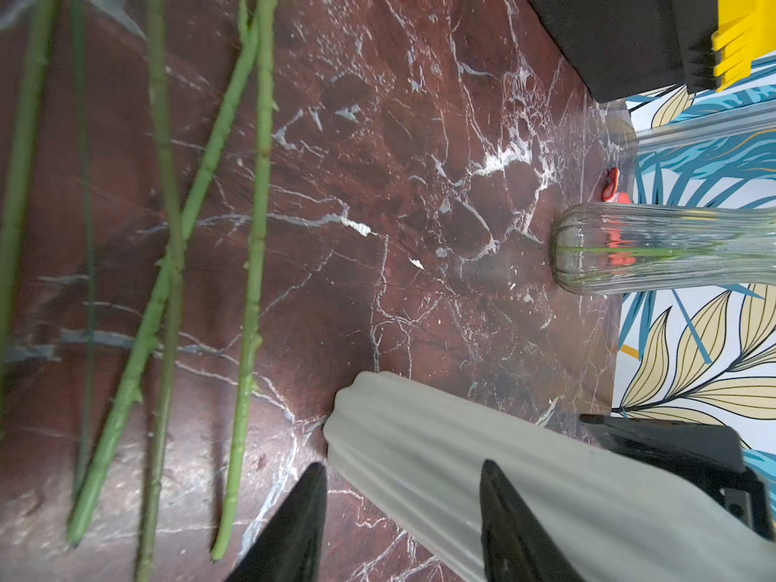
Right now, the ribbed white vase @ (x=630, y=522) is 6.3 cm from the gripper tips.
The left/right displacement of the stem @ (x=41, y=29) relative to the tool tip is 10.6 cm to the left.
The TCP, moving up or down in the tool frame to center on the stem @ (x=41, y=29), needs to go 10.9 cm up.
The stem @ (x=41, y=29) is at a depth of 9.5 cm.
